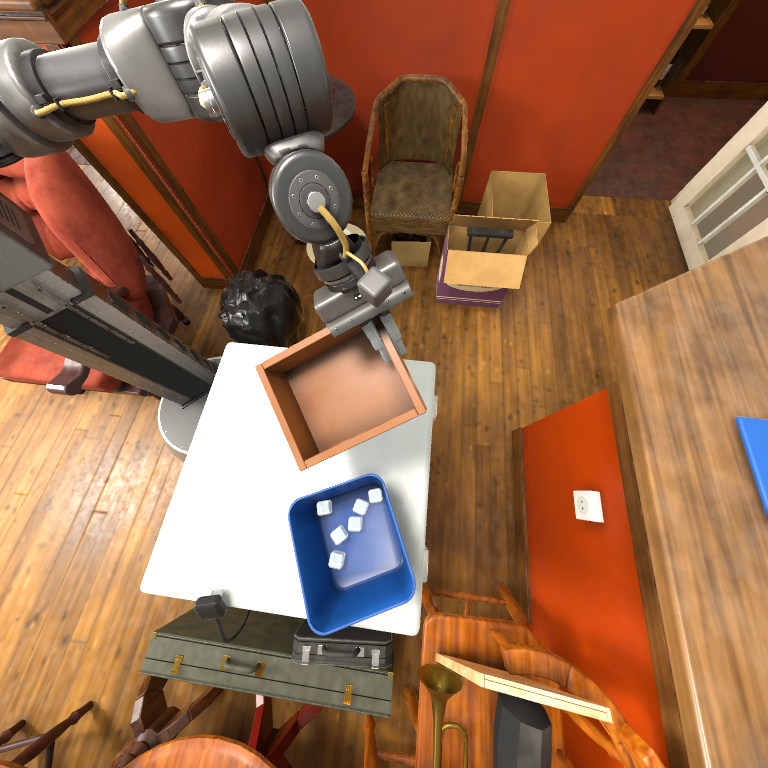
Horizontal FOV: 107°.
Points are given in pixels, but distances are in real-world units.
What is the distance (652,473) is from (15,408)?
2798mm

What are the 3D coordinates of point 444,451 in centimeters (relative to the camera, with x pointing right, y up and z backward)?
(31.5, -35.1, -146.5)

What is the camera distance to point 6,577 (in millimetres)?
1306

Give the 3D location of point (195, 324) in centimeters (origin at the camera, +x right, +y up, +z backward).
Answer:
(-118.6, 37.4, -177.3)

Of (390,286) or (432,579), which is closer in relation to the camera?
(390,286)

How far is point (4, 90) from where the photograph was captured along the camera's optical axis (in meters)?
0.34

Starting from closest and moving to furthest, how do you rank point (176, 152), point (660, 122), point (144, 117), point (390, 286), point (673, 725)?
1. point (390, 286)
2. point (673, 725)
3. point (144, 117)
4. point (176, 152)
5. point (660, 122)

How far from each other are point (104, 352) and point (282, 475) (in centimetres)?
77.8

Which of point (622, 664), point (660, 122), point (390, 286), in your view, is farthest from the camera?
point (660, 122)

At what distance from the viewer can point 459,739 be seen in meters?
0.76

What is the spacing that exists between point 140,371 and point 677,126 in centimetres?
418.3

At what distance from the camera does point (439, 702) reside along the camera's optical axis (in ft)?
2.38

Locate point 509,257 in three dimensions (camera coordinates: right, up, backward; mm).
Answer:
(617, 622, -1386)

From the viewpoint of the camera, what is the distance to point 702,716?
39.4 centimetres

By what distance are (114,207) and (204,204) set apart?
1.42m

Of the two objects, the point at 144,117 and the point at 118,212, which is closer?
the point at 144,117

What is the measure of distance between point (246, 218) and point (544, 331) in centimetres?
199.9

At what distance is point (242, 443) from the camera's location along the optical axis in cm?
65.2

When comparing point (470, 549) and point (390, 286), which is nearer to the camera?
point (390, 286)

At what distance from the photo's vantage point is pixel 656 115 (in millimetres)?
2423

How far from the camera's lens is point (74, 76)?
34.3cm

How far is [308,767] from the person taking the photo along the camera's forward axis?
106.4 centimetres

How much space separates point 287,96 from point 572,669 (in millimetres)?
1026
